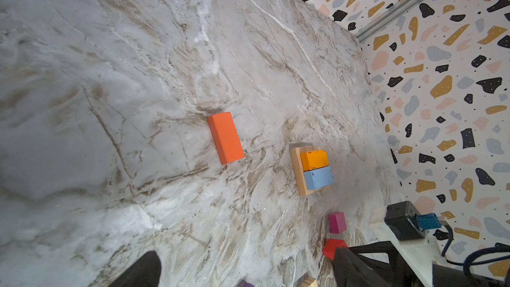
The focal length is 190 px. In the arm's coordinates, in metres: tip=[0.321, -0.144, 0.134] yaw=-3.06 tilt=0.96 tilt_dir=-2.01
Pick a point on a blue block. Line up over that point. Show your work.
Blue block: pixel (318, 178)
Where the gripper would land: (174, 242)
Gap right in the image: about 0.213 m
Gap up in the image: about 0.081 m
Image right, in the arm's axes = (cos(yaw), sin(yaw)) = (cos(-3.06), sin(-3.06)) = (-0.997, -0.082)
Image up, in the arm's axes = (-sin(yaw), cos(yaw)) = (0.082, -0.997)
Move = gap right * image right + gap up * image up = 0.213 * (-0.997, -0.082) + 0.081 * (0.082, -0.997) = (-0.206, -0.098) m
New position = tip + move = (0.321, -0.144) + (-0.206, -0.098) = (0.115, -0.242) m
Length of the move = sqrt((-0.206)^2 + (-0.098)^2) = 0.228 m
Already lined up (within 0.02 m)? 0.228 >= 0.02, so no
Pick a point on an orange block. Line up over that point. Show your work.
Orange block: pixel (313, 159)
Where the gripper would land: (174, 242)
Gap right in the image: about 0.205 m
Gap up in the image: about 0.110 m
Image right, in the arm's axes = (cos(yaw), sin(yaw)) = (cos(-3.06), sin(-3.06)) = (-0.997, -0.082)
Image up, in the arm's axes = (-sin(yaw), cos(yaw)) = (0.082, -0.997)
Move = gap right * image right + gap up * image up = 0.205 * (-0.997, -0.082) + 0.110 * (0.082, -0.997) = (-0.195, -0.126) m
New position = tip + move = (0.321, -0.144) + (-0.195, -0.126) = (0.126, -0.270) m
Length of the move = sqrt((-0.195)^2 + (-0.126)^2) = 0.232 m
Already lined up (within 0.02 m)? 0.232 >= 0.02, so no
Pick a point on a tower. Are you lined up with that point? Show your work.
Tower: pixel (298, 178)
Where the gripper would land: (174, 242)
Gap right in the image: about 0.190 m
Gap up in the image: about 0.083 m
Image right, in the arm's axes = (cos(yaw), sin(yaw)) = (cos(-3.06), sin(-3.06)) = (-0.997, -0.082)
Image up, in the arm's axes = (-sin(yaw), cos(yaw)) = (0.082, -0.997)
Move = gap right * image right + gap up * image up = 0.190 * (-0.997, -0.082) + 0.083 * (0.082, -0.997) = (-0.183, -0.098) m
New position = tip + move = (0.321, -0.144) + (-0.183, -0.098) = (0.138, -0.242) m
Length of the move = sqrt((-0.183)^2 + (-0.098)^2) = 0.208 m
Lined up (within 0.02 m)? 0.208 >= 0.02, so no
